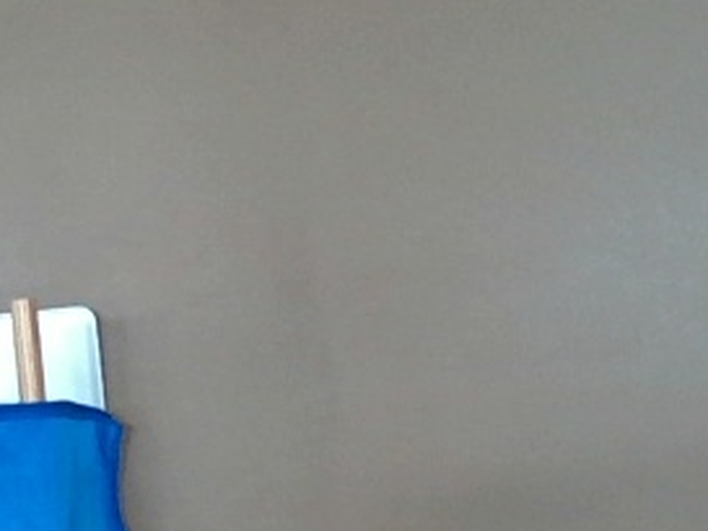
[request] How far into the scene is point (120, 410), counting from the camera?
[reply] 65.0 cm
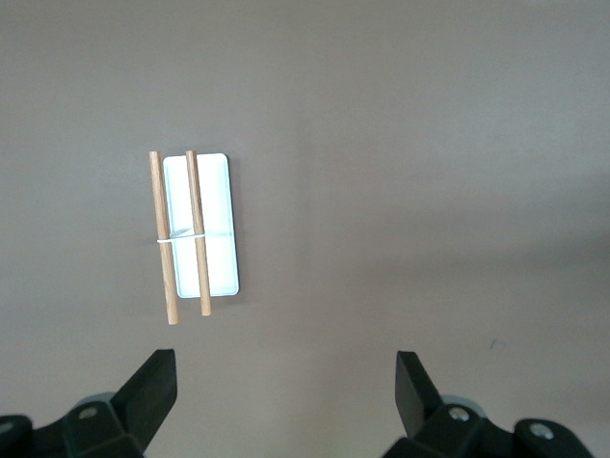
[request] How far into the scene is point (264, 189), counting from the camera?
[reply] 63.5 cm
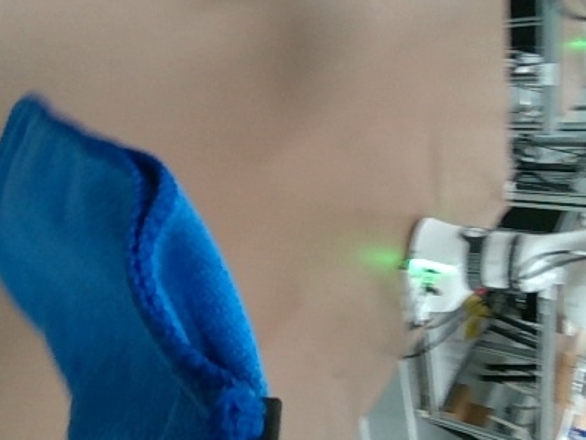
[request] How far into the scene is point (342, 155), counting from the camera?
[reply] 91.3 cm
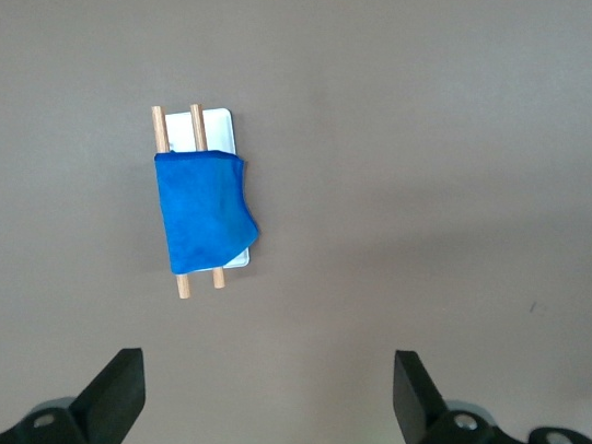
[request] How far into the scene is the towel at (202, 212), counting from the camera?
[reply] 53.6 cm
